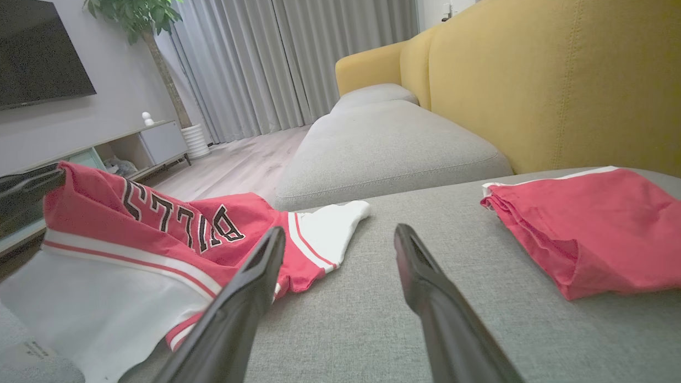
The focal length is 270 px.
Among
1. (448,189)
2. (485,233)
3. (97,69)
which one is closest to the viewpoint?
(485,233)

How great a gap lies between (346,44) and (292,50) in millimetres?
644

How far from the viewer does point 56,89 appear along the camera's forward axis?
1.951 meters

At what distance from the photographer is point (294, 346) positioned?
0.195m

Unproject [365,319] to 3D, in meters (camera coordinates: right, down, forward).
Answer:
(0.020, 0.100, 0.205)

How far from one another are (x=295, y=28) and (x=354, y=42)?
0.706 m

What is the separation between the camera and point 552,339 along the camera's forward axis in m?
0.165

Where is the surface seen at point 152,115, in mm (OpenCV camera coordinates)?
(-2027, -818, 2927)

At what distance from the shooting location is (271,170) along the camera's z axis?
81.60 inches

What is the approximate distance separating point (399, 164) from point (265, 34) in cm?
341.2

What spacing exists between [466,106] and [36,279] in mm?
1025

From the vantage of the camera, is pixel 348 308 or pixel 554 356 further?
pixel 348 308

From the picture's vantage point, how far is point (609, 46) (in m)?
0.414

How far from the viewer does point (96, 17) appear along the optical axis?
2.457 metres

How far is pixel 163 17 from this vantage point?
8.519 feet

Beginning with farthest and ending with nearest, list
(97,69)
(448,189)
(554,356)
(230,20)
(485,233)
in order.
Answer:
(230,20) > (97,69) > (448,189) > (485,233) > (554,356)

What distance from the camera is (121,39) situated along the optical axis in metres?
2.706

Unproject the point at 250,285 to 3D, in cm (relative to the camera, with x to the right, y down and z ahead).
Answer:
(-2.5, 2.6, 7.4)

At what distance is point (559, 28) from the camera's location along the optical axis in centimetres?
44.9

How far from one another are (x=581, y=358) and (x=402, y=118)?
0.877 m

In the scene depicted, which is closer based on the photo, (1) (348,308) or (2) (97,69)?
(1) (348,308)

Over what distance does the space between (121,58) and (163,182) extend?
4.537 ft

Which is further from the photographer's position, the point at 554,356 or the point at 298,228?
the point at 298,228
